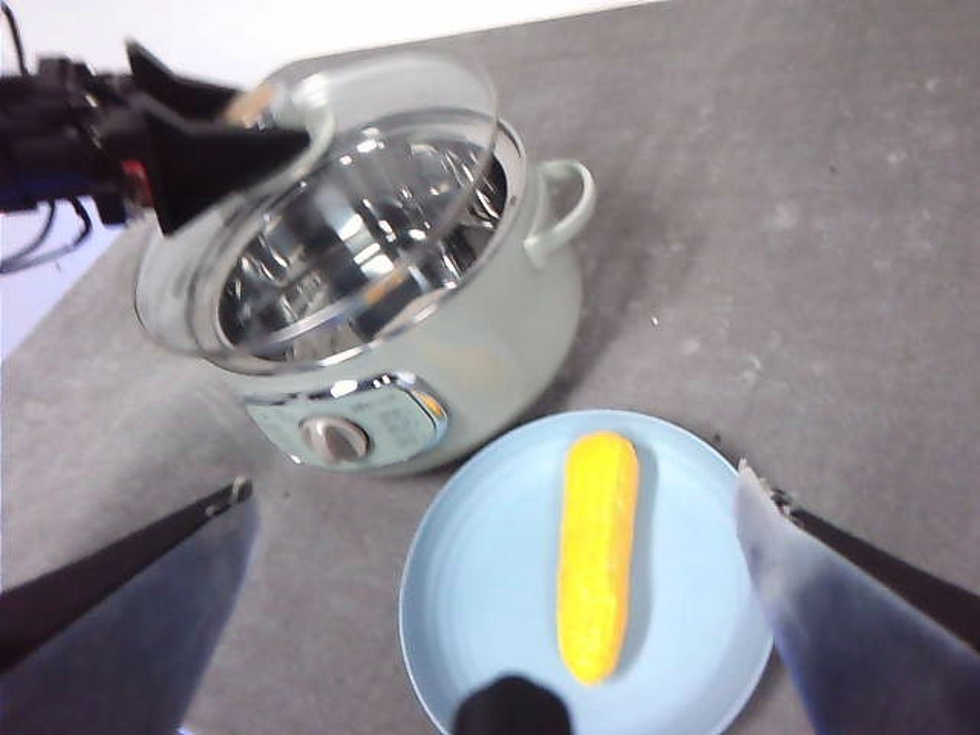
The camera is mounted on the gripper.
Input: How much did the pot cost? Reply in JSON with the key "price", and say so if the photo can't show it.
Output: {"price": "can't tell from the photo"}
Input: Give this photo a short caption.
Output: Robot gripper holding a glass lid over a pot
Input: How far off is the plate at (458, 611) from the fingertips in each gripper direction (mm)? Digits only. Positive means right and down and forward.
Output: [-24, +195, +194]
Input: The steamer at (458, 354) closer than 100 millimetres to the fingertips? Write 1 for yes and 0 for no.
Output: 0
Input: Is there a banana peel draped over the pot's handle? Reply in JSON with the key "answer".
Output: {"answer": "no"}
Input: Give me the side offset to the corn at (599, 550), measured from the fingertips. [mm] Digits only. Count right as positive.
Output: +49
